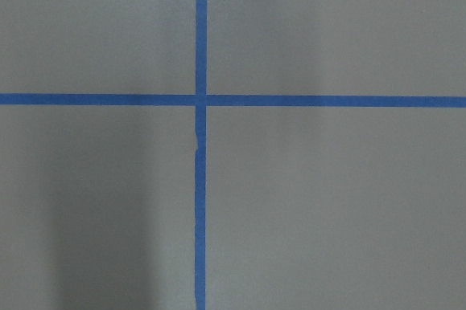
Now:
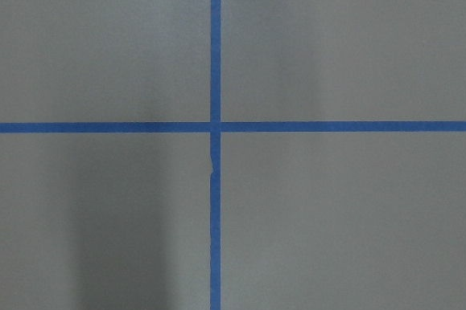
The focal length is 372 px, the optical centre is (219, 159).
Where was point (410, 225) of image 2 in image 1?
[406, 206]
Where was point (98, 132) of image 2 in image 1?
[74, 105]
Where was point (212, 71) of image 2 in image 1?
[198, 39]
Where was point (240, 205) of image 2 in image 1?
[226, 184]
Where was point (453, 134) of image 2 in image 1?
[453, 110]
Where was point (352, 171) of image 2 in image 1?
[346, 149]
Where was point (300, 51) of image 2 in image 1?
[293, 19]
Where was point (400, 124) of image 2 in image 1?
[398, 99]
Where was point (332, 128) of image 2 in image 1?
[326, 102]
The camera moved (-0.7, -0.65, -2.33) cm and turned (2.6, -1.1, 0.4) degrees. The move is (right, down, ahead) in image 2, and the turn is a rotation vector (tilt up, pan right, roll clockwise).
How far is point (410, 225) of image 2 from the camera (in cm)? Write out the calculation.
Match in image 1: (406, 206)
Lens distortion: small
Corrected for the turn = (406, 206) rotated by (-2.6, 1.1, -0.4) degrees = (417, 222)
Parallax in x = 417 − 410 = 7 px, too small to triangulate
Depth by eye ≈ 36.2 cm
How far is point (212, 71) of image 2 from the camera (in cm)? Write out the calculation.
Match in image 1: (198, 39)
Lens distortion: small
Corrected for the turn = (198, 39) rotated by (-2.6, 1.1, -0.4) degrees = (205, 58)
Parallax in y = 58 − 71 = -13 px
Pixels from centre = 58 − 159 = -101 px
Depth = (focal length × move down − pixels from centre × move ahead) ÷ parallax = (372 × (-0.65) − (-101) × (-2.33)) ÷ (-13) = (-241.8 − 235.33) ÷ (-13) = -477.13 ÷ (-13) = 36.7 cm
